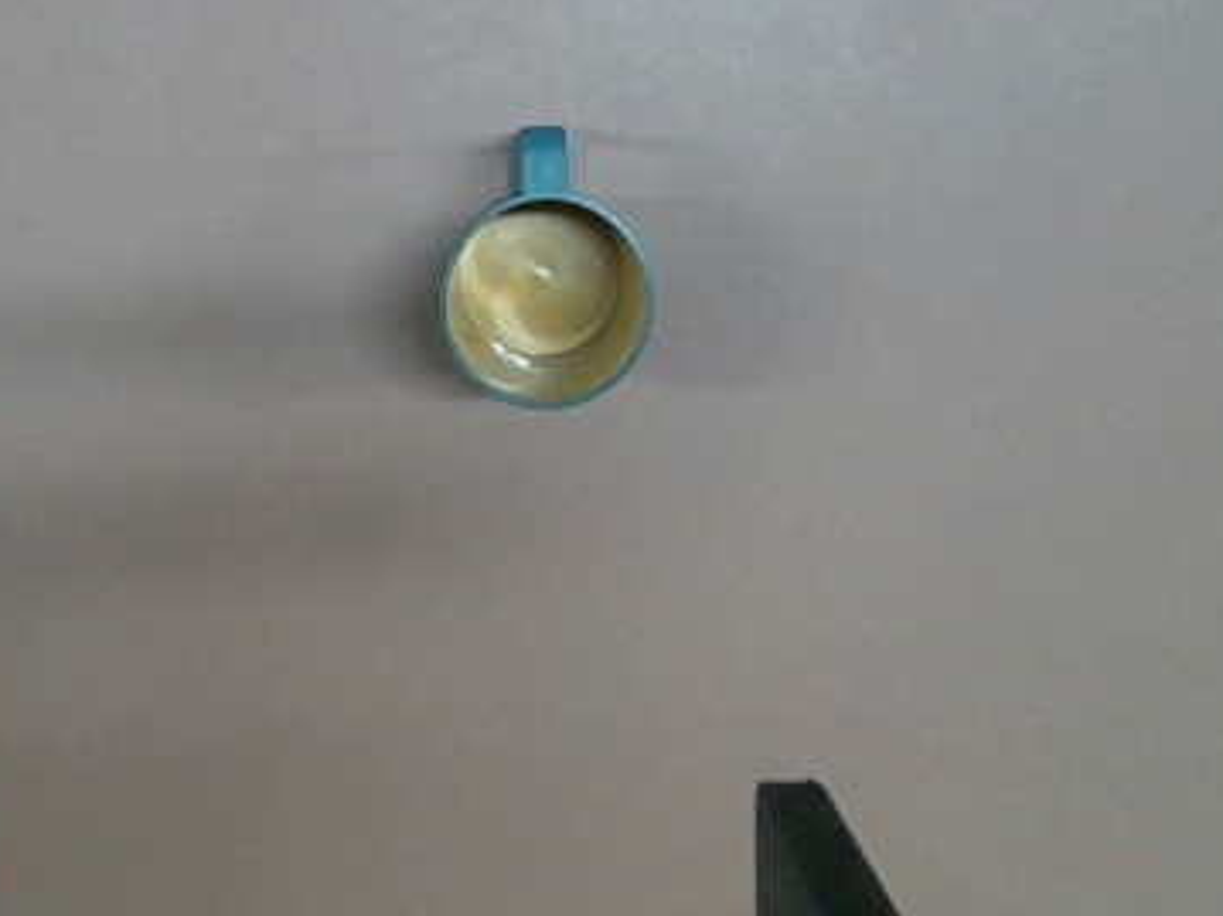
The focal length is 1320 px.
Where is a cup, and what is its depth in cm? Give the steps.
Location: (546, 301)
Edge pixels: (494, 396), (600, 206)
Span in pixels = √((600 − 494)² + (396 − 206)²) = 218 px
True span ≈ 9.2 cm
Distance from the camera = focal length × true span / span in pixels = 1320 × 9.2 / 218 = 55.7 cm
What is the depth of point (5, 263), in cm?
59.7
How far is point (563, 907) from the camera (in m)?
0.63
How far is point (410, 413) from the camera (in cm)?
59.9
